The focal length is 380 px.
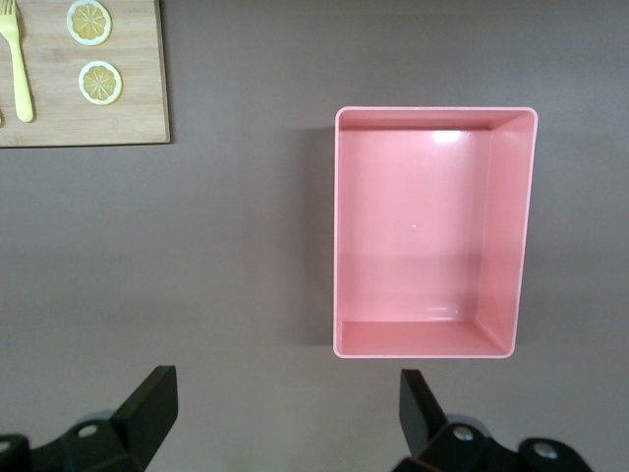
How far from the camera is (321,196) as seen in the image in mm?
568

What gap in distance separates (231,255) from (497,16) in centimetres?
51.0

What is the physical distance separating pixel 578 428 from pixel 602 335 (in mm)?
166

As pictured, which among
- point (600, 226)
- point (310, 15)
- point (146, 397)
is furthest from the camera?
point (600, 226)

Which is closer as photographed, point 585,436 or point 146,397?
point 146,397

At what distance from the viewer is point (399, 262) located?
0.58m

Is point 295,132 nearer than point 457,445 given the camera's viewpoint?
No

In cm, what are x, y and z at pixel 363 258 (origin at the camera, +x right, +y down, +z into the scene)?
(7.1, 3.2, 58.4)

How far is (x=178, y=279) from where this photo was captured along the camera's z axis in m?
0.59

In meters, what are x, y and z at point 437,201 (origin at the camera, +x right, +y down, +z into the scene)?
(0.181, -0.054, 0.568)

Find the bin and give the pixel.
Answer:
(339, 236)

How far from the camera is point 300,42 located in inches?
20.88

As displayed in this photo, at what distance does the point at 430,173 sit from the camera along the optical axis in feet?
1.84

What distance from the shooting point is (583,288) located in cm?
58.7

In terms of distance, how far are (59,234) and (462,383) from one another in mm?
684

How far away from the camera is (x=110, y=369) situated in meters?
0.62

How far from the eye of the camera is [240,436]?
0.64 metres

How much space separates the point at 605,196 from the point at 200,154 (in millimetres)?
606
